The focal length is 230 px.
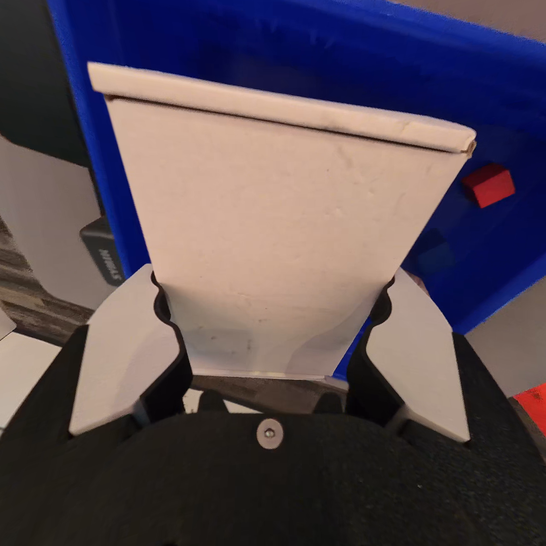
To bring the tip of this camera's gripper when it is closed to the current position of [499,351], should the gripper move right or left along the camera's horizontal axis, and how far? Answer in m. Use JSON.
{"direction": "right", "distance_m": 0.280}

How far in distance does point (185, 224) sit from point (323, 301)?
6.9cm

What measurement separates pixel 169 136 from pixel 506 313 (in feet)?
1.128

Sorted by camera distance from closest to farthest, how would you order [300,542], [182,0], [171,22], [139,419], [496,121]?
1. [300,542]
2. [139,419]
3. [182,0]
4. [171,22]
5. [496,121]

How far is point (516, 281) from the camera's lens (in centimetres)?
17.2

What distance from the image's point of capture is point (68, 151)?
0.229 metres

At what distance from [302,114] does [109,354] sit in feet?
0.291

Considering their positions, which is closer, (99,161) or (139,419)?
(139,419)

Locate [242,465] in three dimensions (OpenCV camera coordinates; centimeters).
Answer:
(-0.6, 3.8, 4.5)

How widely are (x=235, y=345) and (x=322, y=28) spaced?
150 millimetres

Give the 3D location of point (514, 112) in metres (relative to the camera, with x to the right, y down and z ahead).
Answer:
(0.129, -0.086, 0.123)

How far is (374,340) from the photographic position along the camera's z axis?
0.076 meters

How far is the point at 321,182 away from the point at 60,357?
96 millimetres

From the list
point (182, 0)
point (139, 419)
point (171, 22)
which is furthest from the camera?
point (171, 22)

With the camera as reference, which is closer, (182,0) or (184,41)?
(182,0)

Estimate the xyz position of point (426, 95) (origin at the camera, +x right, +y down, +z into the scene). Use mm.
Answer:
(90, -104, 134)

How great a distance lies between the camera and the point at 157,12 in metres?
0.115

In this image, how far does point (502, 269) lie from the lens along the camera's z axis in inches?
7.16

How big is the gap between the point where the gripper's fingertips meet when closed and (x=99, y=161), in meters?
0.105

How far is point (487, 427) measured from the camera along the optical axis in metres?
0.055

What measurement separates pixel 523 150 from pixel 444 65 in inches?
4.95

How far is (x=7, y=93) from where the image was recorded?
206mm

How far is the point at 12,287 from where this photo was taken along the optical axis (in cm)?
190.1

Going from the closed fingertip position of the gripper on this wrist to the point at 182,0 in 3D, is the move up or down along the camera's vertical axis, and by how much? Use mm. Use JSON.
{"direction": "up", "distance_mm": 113}

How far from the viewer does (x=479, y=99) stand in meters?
0.118

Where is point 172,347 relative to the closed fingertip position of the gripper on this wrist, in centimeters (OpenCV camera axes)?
(-3.1, 3.2, -7.2)

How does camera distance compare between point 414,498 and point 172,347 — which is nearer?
point 414,498
